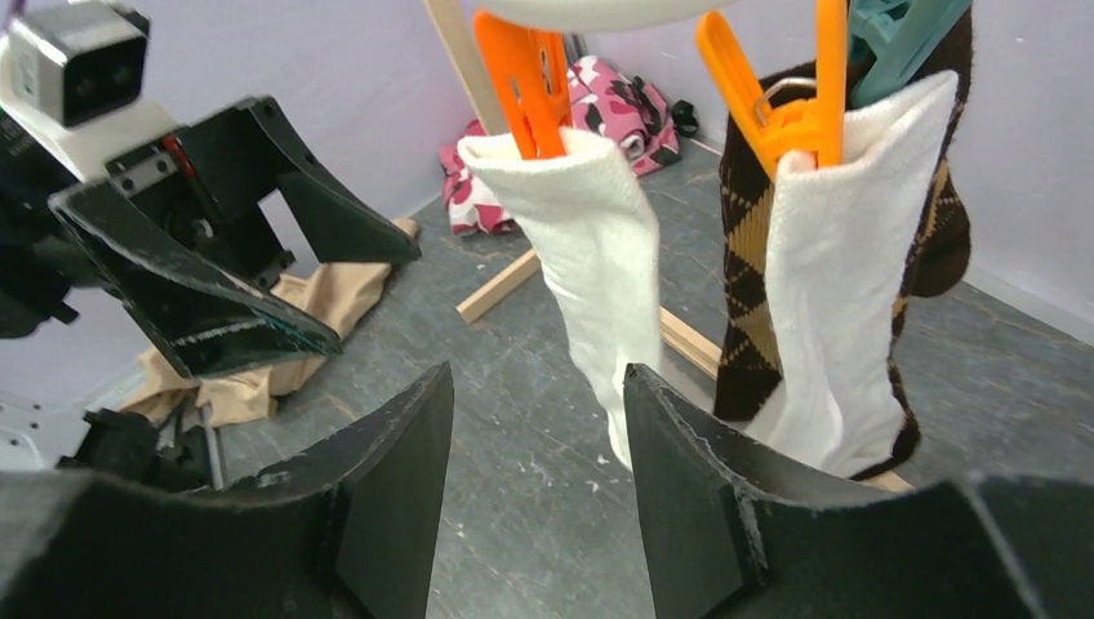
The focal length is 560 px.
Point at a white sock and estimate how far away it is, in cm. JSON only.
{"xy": [595, 246], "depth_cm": 17.2}
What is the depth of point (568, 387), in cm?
55.8
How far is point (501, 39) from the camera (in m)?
0.147
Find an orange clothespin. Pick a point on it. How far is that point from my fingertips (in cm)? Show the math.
Where the fingertips would meet: pixel (538, 374), depth: about 15.0 cm
Orange clothespin: pixel (523, 71), depth: about 15.2 cm
Forward = object depth - fingertip depth = 15.2 - 15.0 = 0.2 cm
Right of the fingertips: about -0.4 cm
Down from the fingertips: about -8.2 cm
Distance = sqrt(forward^2 + right^2 + down^2) = sqrt(0.2^2 + (-0.4)^2 + (-8.2)^2) = 8.2 cm
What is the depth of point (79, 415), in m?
0.522
